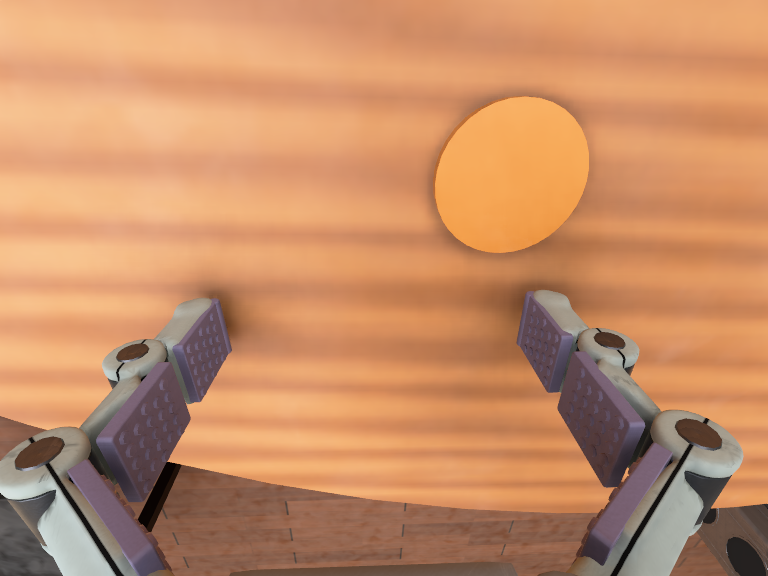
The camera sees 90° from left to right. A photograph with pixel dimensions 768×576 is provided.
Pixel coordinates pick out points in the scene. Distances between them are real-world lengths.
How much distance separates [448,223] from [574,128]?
45mm

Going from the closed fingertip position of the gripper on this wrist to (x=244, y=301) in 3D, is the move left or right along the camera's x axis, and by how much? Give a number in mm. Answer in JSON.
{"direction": "left", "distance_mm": 48}

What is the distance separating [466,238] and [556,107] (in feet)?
0.148

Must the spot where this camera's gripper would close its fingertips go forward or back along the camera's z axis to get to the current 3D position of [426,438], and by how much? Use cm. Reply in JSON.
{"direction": "forward", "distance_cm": 4.3}

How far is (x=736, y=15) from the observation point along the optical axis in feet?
0.341

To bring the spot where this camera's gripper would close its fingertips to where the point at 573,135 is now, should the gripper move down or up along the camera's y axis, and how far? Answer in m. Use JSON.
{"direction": "up", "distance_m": 0.057}

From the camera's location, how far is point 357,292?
0.462ft

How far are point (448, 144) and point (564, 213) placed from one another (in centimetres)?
4.6

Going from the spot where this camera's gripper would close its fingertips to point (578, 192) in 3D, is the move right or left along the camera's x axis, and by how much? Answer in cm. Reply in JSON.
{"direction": "right", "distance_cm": 6.6}

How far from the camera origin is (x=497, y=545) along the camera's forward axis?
5.420ft

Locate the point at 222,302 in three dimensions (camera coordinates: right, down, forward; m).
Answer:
(-0.059, 0.005, 0.140)

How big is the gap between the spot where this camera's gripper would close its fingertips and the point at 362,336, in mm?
15

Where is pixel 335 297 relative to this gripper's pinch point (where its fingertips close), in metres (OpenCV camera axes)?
(-0.014, -0.008, 0.002)

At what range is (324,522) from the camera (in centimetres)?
150.2

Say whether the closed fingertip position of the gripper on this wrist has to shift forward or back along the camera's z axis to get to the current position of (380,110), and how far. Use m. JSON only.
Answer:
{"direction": "back", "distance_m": 0.028}

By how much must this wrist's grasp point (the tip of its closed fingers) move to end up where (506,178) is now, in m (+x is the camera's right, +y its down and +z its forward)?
(0.042, -0.045, -0.021)

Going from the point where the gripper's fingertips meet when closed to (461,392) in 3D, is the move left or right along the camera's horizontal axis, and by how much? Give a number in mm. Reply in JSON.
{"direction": "right", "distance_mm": 38}

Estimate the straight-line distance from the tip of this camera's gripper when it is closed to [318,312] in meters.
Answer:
0.022

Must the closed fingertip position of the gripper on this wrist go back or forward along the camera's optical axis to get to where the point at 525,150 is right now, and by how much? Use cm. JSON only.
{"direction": "back", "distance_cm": 2.5}

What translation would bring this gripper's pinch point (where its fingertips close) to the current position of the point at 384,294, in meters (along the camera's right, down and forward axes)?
(0.004, -0.009, 0.002)
